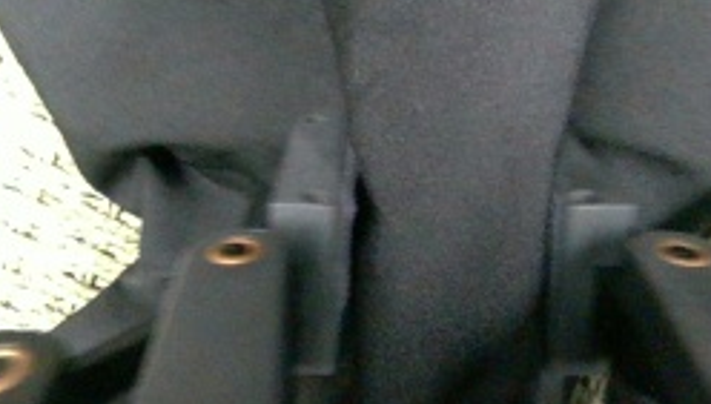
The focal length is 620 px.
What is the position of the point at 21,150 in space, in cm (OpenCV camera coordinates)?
(-10.1, -1.6, 19.2)

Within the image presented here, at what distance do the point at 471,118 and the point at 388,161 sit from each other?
1.3 centimetres

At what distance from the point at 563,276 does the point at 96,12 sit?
0.333ft

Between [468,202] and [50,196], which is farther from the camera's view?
[50,196]

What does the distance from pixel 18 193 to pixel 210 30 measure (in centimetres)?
11.0

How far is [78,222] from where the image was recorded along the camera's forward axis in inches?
7.63

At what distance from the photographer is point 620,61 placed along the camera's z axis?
0.09m

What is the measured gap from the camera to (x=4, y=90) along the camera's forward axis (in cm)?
18.8

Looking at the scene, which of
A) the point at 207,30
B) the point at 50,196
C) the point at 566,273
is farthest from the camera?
the point at 50,196

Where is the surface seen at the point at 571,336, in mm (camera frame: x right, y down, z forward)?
(29, 18, 82)

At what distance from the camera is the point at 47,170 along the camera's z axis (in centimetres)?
19.2

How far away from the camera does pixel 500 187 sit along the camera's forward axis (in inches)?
3.29

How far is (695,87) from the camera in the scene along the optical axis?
9.3cm

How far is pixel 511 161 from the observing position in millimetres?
83

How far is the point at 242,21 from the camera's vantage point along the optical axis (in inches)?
4.66

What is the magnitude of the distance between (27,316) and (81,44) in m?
0.11

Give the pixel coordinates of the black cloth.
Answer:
[463, 30]

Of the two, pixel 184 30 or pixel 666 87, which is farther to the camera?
pixel 184 30
